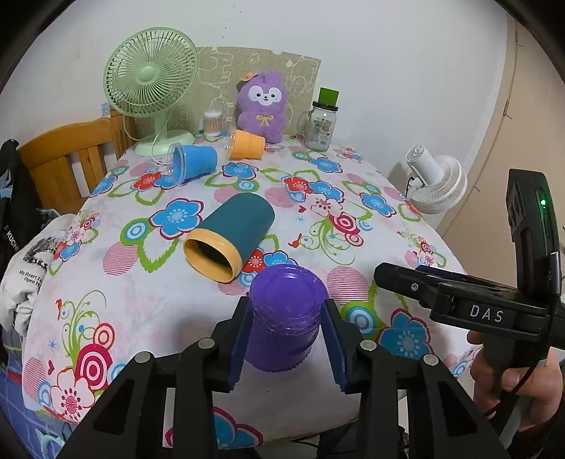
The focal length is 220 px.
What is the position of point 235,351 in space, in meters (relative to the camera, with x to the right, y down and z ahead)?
(-0.019, 0.041, 0.075)

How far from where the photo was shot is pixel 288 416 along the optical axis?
140 millimetres

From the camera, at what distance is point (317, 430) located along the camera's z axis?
13.2 cm

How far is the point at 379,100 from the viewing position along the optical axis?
23.87 inches

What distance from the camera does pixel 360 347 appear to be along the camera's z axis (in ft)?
0.244

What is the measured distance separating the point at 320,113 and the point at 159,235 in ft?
1.620

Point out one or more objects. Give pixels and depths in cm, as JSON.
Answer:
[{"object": "orange cup", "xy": [247, 145], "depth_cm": 42.0}, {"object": "blue cup", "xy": [194, 162], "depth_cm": 33.2}, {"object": "floral tablecloth", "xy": [148, 318], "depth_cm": 17.9}, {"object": "green fan", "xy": [152, 81], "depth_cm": 27.9}, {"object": "purple cup", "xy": [287, 314], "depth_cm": 11.6}]

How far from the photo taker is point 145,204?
0.299m

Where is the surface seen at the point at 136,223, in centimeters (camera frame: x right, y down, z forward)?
(-22.0, -3.3, 26.6)

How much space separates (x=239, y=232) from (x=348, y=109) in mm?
672

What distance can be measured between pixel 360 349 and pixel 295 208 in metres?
0.289

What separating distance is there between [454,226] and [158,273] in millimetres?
1469

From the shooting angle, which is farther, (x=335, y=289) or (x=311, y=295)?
(x=335, y=289)

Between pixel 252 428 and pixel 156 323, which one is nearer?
pixel 252 428

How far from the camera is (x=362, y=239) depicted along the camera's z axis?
1.042 feet

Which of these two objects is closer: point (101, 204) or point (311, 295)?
point (311, 295)

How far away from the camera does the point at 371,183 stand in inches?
18.78

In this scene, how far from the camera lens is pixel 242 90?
0.479 meters
